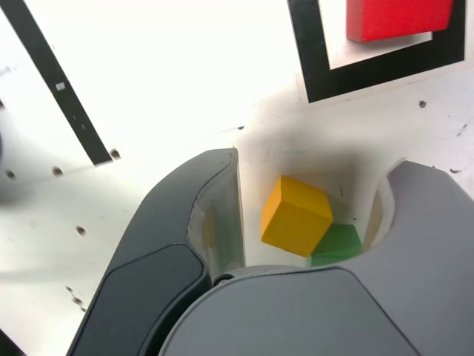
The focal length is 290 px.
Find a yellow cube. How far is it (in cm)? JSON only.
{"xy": [297, 215], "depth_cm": 20.5}
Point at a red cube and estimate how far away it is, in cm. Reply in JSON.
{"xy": [372, 18], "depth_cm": 14.4}
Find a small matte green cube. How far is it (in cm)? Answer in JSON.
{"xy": [339, 245], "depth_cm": 22.9}
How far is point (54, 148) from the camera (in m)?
0.25
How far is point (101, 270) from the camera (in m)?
0.32
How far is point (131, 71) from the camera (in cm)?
21.2
